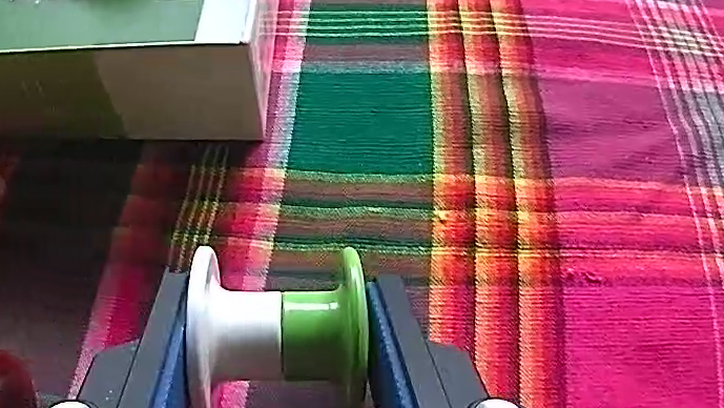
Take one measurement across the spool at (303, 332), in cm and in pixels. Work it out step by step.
Physical size ≈ 3.0 cm
Opposite edges: (185, 332), (368, 332)
Size in the image = 368 − 185 = 183 px
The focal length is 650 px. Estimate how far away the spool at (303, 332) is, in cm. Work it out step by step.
Distance from the camera = focal length × physical size ÷ size in the image = 650 × 3.0 ÷ 183 = 10.7 cm
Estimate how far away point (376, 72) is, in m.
0.179
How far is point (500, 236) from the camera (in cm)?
14.3
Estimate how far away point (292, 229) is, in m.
0.150
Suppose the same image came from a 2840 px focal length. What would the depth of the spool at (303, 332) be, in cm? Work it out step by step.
Distance from the camera = focal length × physical size ÷ size in the image = 2840 × 3.0 ÷ 183 = 46.6 cm
